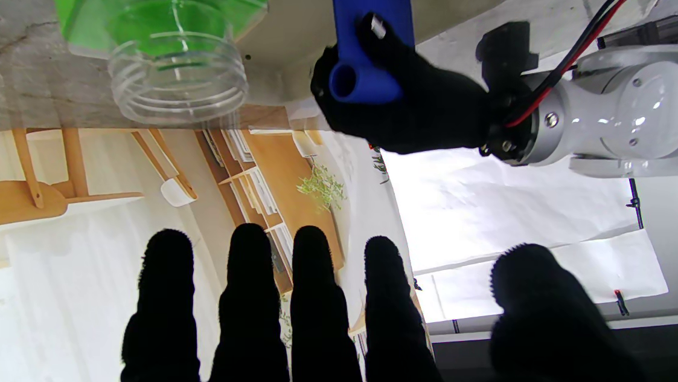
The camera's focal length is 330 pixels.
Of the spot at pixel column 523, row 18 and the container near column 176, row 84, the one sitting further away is the spot at pixel column 523, row 18.
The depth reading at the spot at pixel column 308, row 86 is 44.6 centimetres.
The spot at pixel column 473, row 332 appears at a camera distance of 315.7 centimetres.
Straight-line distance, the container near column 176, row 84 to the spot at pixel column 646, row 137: 32.7 centimetres.
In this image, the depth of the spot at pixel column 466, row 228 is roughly 171.6 centimetres.
